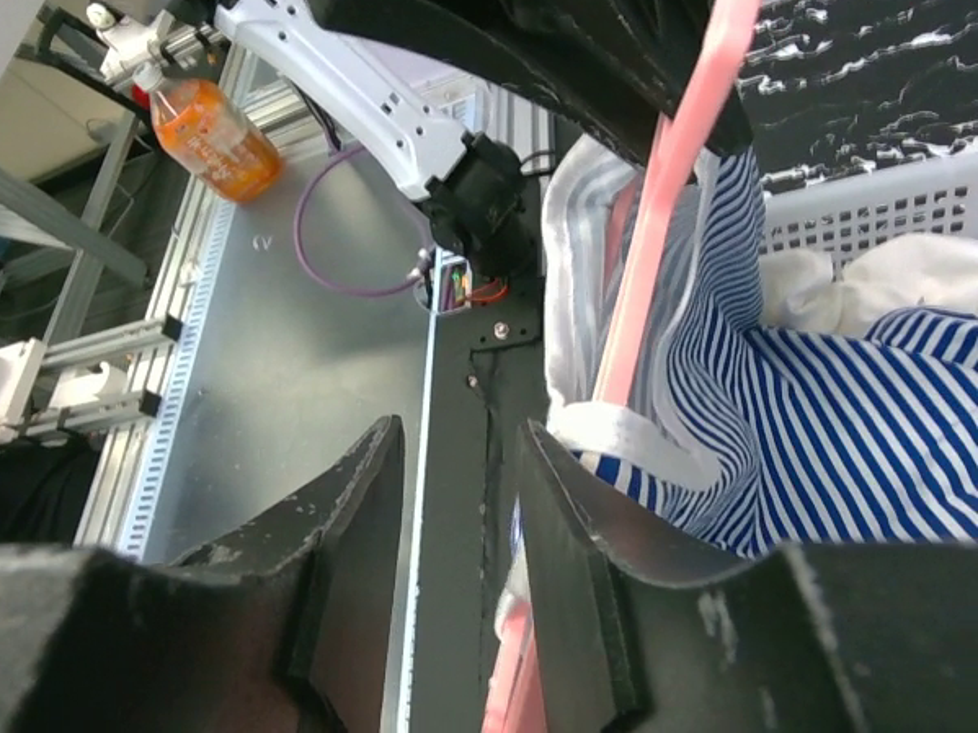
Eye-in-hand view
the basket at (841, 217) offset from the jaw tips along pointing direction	0.249 meters.
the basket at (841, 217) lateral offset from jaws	0.250 meters to the right.
